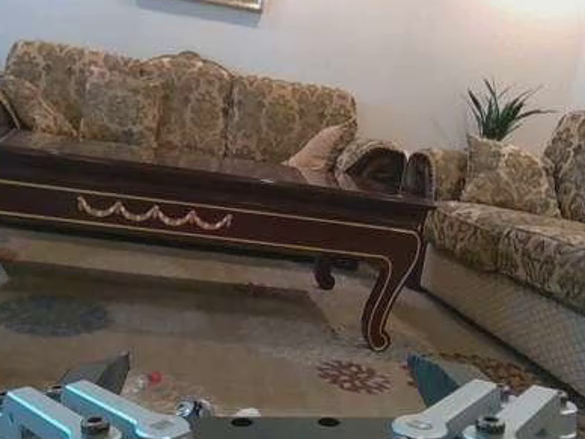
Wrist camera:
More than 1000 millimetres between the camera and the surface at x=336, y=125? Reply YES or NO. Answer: YES
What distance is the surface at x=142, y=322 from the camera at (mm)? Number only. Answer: 1848
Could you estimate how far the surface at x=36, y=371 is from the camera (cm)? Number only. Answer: 138.2
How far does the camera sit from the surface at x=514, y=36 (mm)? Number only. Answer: 4053
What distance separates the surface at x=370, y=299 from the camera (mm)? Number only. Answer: 1952
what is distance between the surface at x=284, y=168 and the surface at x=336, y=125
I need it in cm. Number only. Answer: 128.7
